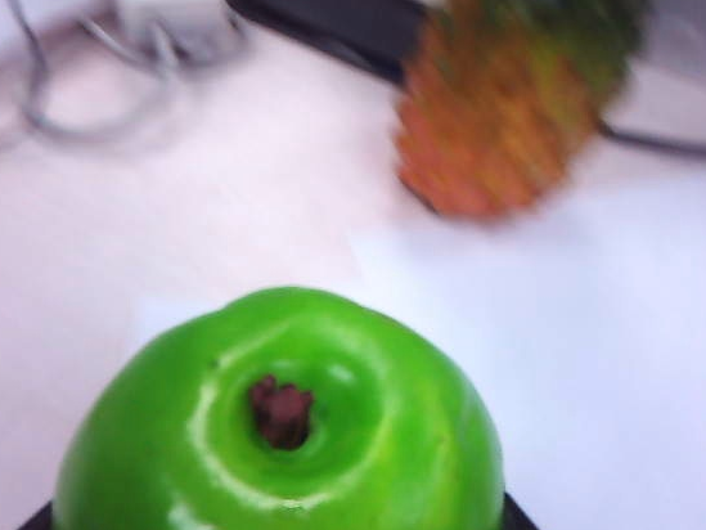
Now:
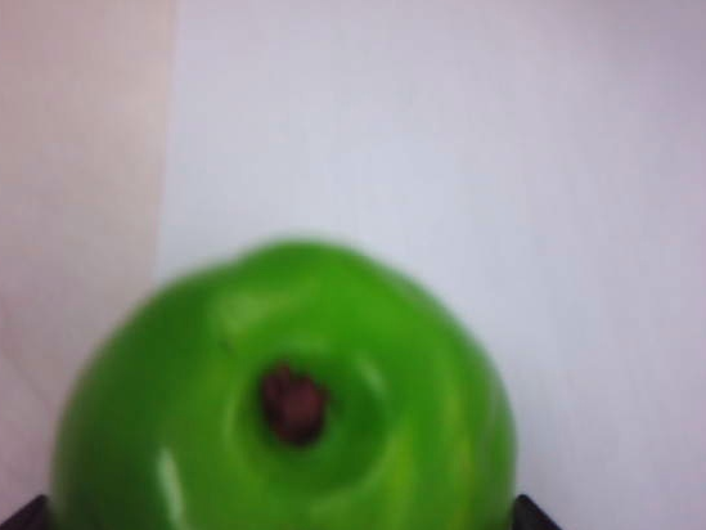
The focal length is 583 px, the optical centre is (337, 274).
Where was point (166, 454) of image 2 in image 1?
moved
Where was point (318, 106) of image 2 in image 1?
hidden
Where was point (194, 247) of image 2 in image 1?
out of view
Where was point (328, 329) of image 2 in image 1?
moved
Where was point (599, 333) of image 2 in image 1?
out of view
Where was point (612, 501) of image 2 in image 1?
out of view
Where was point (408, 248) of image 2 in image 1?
out of view
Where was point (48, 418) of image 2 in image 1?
out of view
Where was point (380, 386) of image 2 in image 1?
moved
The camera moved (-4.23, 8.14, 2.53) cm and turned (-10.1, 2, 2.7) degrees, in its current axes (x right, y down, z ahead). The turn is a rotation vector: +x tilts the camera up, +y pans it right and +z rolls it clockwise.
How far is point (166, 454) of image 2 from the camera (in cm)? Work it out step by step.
Match in image 1: it moved, so can't triangulate
Depth ≈ 7.4 cm
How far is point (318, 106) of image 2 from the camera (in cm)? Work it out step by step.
Match in image 1: hidden, so can't triangulate
Depth ≈ 19.2 cm
